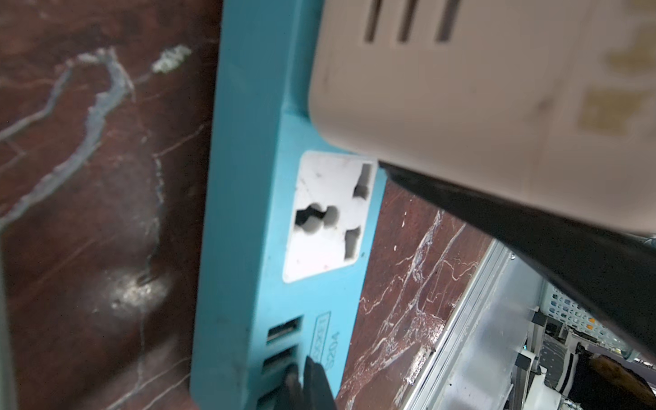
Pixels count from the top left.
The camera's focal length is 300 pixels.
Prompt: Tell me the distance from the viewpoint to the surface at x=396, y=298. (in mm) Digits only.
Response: 217

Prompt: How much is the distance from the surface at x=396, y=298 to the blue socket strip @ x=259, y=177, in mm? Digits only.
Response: 172

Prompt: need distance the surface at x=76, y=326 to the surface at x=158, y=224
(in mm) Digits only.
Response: 32

